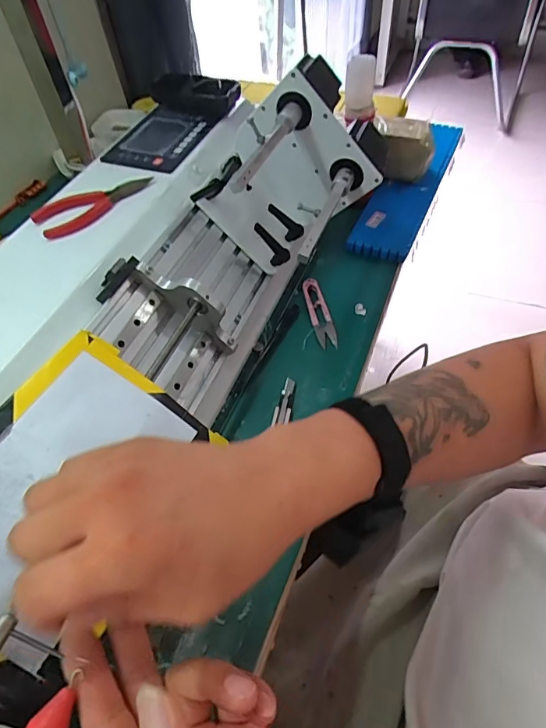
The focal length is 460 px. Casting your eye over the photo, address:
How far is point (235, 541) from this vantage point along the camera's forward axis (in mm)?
233

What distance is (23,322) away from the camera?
0.374m

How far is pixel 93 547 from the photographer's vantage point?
20.6 centimetres

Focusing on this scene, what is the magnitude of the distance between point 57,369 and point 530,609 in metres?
0.359

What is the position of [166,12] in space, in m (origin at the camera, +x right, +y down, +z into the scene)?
(-0.191, -0.633, 0.822)

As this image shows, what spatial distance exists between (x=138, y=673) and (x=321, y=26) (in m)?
2.531

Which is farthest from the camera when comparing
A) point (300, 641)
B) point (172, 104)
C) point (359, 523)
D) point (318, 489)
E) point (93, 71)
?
point (93, 71)

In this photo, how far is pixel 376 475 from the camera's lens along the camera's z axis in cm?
28.4

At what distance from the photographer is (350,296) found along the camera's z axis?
21.35 inches

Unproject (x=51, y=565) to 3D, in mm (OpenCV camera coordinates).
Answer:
(-100, 91, 207)

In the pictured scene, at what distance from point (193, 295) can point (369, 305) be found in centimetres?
23.1

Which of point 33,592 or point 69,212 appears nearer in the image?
point 33,592

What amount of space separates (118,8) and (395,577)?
39.55 inches

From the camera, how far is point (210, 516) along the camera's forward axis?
0.749ft

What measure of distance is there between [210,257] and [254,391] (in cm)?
14.7

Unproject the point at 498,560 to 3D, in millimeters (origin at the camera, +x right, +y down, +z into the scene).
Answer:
(179, 156, 363)

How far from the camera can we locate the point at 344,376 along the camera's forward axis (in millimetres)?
477

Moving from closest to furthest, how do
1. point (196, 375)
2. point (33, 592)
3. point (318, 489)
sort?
point (33, 592)
point (318, 489)
point (196, 375)

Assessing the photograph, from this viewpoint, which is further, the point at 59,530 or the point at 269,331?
the point at 269,331

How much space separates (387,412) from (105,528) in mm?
183

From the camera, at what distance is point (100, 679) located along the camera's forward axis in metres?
0.238

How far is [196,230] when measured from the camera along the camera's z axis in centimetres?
45.9
